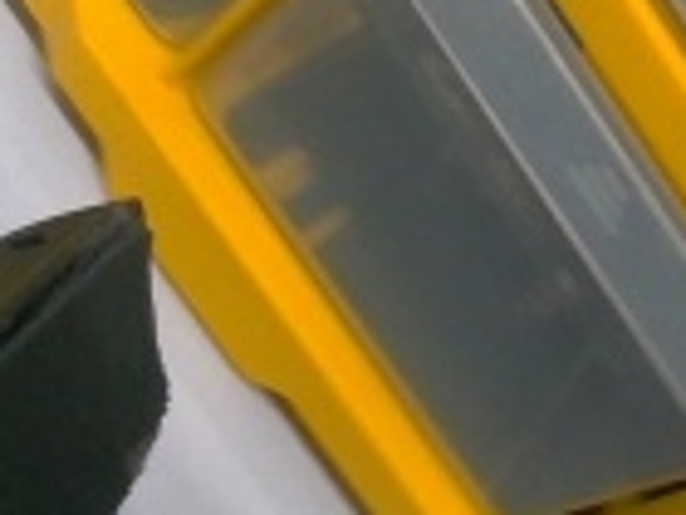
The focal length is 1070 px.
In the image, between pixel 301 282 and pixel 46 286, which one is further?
pixel 301 282

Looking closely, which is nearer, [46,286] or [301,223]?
[46,286]

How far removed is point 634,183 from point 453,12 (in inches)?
1.51

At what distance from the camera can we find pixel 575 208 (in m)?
0.16

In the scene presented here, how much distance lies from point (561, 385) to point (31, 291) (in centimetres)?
14.2

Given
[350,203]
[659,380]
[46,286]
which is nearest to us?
[46,286]

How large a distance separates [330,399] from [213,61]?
7.0cm

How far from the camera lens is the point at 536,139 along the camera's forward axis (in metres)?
0.16

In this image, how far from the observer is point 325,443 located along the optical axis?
224 millimetres

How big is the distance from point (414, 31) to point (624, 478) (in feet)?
0.30

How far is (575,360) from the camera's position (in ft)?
0.63

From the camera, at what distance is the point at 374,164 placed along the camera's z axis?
19.8 centimetres

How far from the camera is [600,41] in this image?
0.512 ft

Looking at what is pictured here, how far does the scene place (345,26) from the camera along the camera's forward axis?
187mm

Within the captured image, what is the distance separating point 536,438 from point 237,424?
0.06m

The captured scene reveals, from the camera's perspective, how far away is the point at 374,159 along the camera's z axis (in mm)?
198

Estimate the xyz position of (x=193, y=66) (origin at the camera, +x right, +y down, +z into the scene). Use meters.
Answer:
(-0.028, -0.037, 0.212)

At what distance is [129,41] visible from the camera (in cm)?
21.5

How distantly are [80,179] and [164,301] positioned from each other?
3.0cm

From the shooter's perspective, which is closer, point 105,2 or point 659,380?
point 659,380

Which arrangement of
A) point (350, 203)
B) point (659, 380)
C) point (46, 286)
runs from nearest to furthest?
point (46, 286) < point (659, 380) < point (350, 203)

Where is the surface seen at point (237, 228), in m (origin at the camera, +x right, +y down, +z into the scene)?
(-0.020, -0.006, 0.215)

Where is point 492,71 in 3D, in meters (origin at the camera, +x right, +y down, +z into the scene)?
(0.023, -0.029, 0.162)
